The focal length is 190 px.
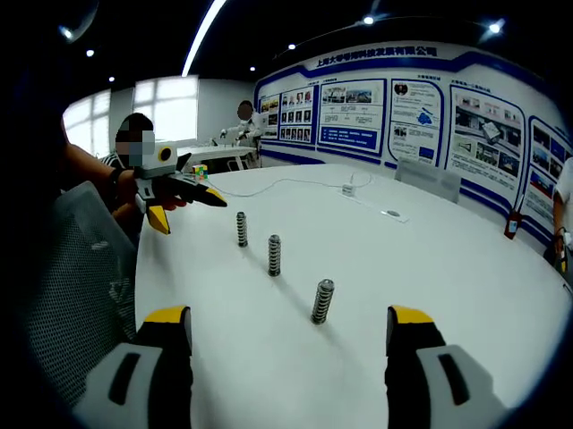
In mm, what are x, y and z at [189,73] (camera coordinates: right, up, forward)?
(-2250, 3307, 2815)

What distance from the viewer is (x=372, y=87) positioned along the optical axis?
1.761 m

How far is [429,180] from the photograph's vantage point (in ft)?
2.767

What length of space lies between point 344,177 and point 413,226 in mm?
496

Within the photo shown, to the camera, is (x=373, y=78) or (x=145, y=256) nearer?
(x=145, y=256)

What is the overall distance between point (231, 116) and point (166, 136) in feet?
5.340

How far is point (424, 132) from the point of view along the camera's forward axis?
1.481 m

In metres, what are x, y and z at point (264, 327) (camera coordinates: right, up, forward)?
(-0.026, -0.112, 0.173)

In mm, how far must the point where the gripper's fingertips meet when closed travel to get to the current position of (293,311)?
81

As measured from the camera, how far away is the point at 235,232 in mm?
347

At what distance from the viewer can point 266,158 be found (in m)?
4.242

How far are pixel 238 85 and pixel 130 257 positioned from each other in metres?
4.922

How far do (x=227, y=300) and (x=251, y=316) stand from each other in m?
0.037

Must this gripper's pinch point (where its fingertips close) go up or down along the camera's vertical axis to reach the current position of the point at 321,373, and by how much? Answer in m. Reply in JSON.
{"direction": "down", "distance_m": 0.076}

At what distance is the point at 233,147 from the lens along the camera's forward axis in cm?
225.5

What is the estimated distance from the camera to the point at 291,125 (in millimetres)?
3251

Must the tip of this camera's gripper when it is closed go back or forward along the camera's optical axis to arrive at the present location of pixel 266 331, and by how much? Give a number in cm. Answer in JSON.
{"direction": "forward", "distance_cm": 4.4}

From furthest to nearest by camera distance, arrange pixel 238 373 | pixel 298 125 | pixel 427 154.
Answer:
pixel 298 125 > pixel 427 154 > pixel 238 373

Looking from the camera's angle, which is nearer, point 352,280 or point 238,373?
point 238,373

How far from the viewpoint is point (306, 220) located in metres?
0.411

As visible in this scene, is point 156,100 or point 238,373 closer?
point 238,373

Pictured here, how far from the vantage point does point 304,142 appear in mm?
3092

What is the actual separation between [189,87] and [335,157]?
364.2 cm

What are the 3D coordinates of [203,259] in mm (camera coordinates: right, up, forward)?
(-133, -60, 267)

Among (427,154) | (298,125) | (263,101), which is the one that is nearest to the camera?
(427,154)

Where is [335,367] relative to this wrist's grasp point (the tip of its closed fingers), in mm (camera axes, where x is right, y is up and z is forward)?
(38, -74, 6)

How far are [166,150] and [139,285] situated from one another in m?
0.223
